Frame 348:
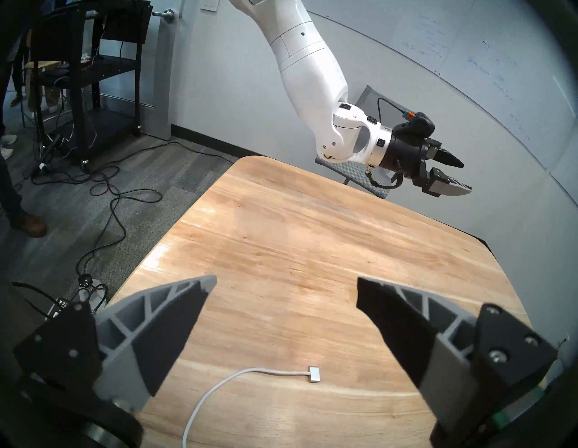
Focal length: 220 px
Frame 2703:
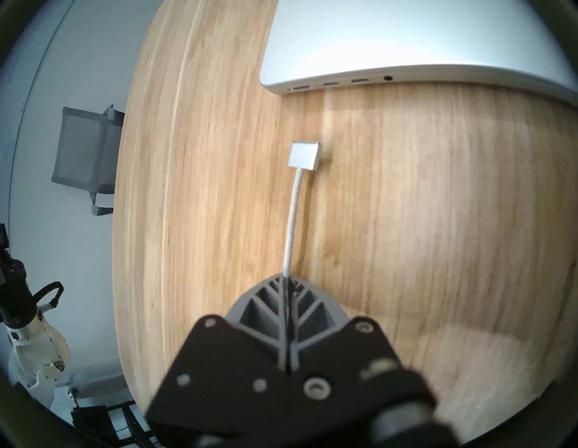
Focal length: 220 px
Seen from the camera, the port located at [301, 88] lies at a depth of 11.3 cm.
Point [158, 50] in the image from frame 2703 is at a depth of 31.9 cm.
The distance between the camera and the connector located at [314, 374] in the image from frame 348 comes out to 24.5 cm.
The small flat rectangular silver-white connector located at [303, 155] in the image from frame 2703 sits 10.6 cm from the camera.
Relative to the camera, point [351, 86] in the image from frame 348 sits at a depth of 148.7 cm.
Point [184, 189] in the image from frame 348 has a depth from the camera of 147.7 cm.
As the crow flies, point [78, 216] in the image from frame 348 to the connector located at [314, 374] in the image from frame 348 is 145.0 cm.
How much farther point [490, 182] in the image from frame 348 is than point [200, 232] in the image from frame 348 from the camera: 143.9 cm.
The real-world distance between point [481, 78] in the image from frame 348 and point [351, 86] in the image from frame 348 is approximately 102.4 cm.
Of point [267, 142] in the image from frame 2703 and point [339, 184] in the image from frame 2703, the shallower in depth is point [339, 184] in the image from frame 2703.
